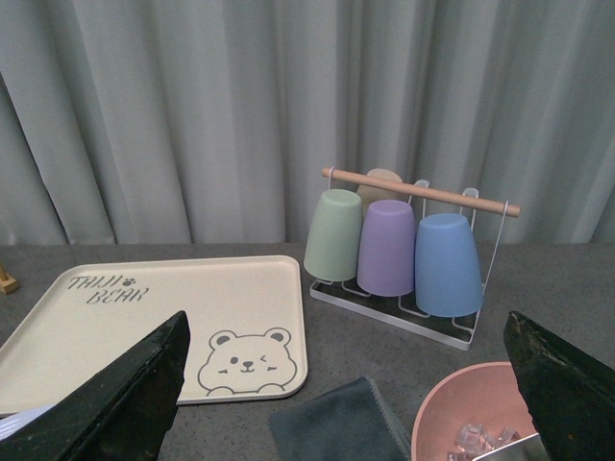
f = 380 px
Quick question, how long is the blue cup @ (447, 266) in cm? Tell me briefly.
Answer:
It measures roughly 11.7 centimeters.
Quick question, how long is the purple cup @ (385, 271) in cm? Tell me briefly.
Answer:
It measures roughly 11.7 centimeters.
